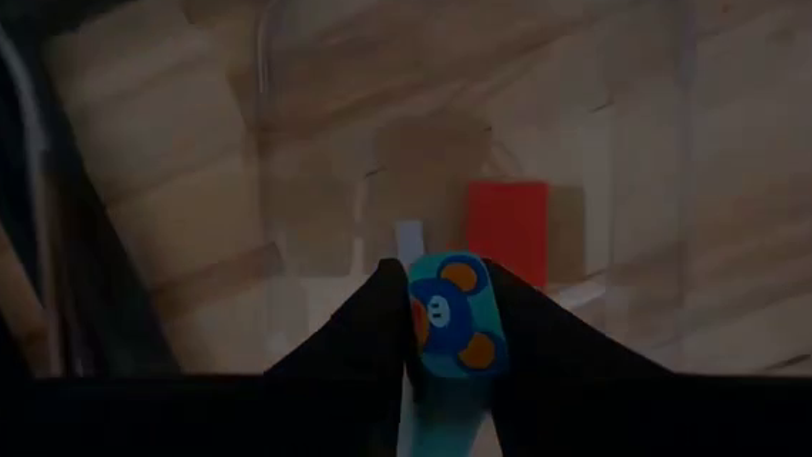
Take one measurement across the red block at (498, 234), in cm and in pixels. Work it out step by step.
Real span: about 2.7 cm
Opposite edges: (466, 234), (546, 234)
Span in pixels = 546 - 466 = 80 px
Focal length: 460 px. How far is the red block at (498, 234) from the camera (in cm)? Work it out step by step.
Depth = focal length * real span / span in pixels = 460 * 2.7 / 80 = 15.5 cm
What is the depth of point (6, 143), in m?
0.152
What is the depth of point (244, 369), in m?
0.172
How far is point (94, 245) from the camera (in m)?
0.164
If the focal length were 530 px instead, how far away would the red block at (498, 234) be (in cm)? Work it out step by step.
Depth = focal length * real span / span in pixels = 530 * 2.7 / 80 = 17.9 cm
